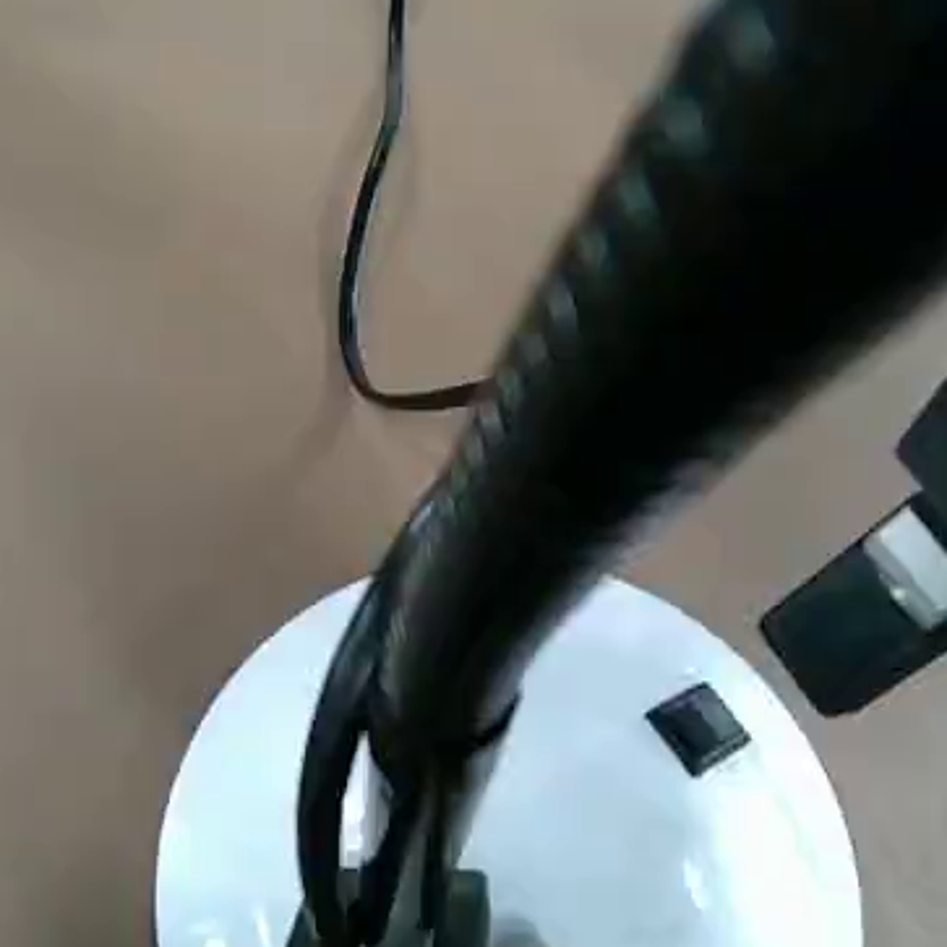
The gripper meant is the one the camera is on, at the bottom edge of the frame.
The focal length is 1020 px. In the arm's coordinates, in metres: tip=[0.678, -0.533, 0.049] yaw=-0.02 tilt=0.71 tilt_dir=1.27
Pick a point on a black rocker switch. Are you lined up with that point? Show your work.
Black rocker switch: pixel (692, 721)
Where the gripper would land if lowered vertically: (402, 927)
Gap right in the image ≈ 0.069 m
Gap up in the image ≈ 0.056 m
Image right, in the arm's axes = (cos(yaw), sin(yaw)) = (cos(-0.02), sin(-0.02)) = (1.000, -0.020)
Image up, in the arm's axes = (-sin(yaw), cos(yaw)) = (0.020, 1.000)
Move = gap right × image right + gap up × image up = 0.069 × (1.000, -0.020) + 0.056 × (0.020, 1.000) = (0.070, 0.055) m
New position = tip + move = (0.678, -0.533) + (0.070, 0.055) = (0.748, -0.478) m
Length of the move = √(0.070² + 0.055²) = 0.089 m
Lined up (within 0.02 m)? 0.089 ≥ 0.02, so no
